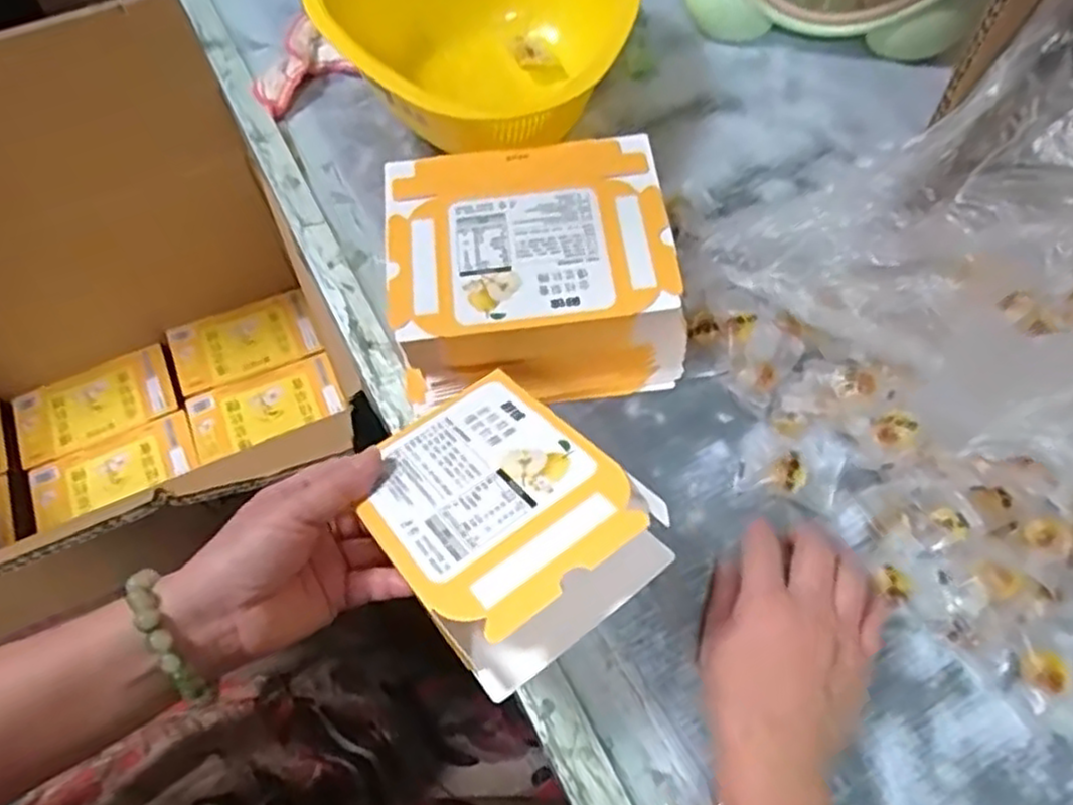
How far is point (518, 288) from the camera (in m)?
0.43
